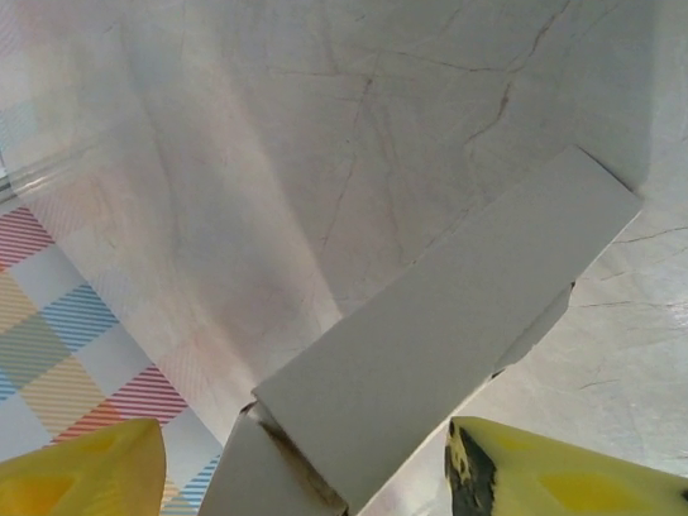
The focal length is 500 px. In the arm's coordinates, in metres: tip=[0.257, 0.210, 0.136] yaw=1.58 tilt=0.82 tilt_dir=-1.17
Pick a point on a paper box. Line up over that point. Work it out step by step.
Paper box: pixel (440, 342)
Spot straight below the gripper: (321, 425)
Error right in the picture ≈ 0.006 m
Error up in the picture ≈ 0.002 m
Picture right, in the arm's axes = (cos(yaw), sin(yaw)) = (cos(1.58), sin(1.58)) = (-0.009, 1.000)
Picture up, in the arm's axes = (-sin(yaw), cos(yaw)) = (-1.000, -0.009)
Move = error right × picture right + error up × picture up = 0.006 × (-0.009, 1.000) + 0.002 × (-1.000, -0.009) = (-0.002, 0.006) m
Goal = tip + move = (0.257, 0.210) + (-0.002, 0.006) = (0.255, 0.216) m
Distance to move = √((-0.002)² + 0.006²) = 0.006 m
Lined up before the move (within 0.02 m)? 0.006 < 0.02, so yes
